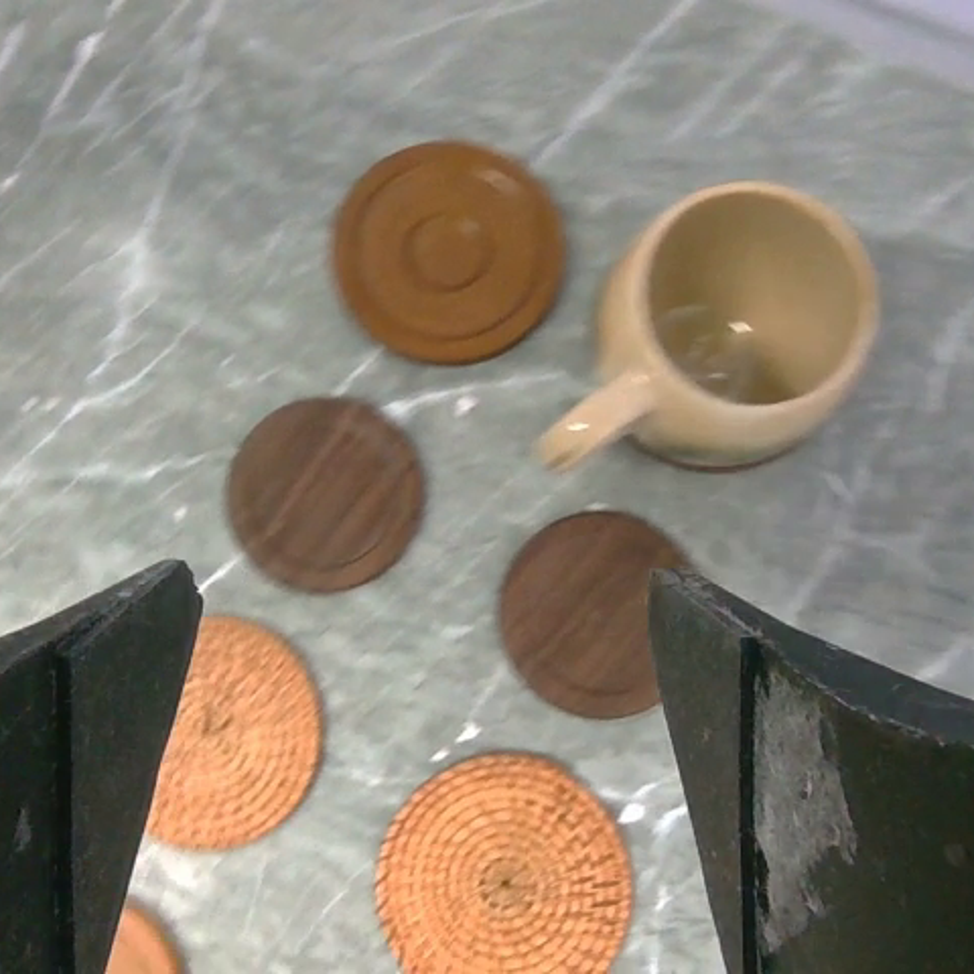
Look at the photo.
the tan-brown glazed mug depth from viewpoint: 31.2 cm
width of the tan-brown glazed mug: 9.1 cm
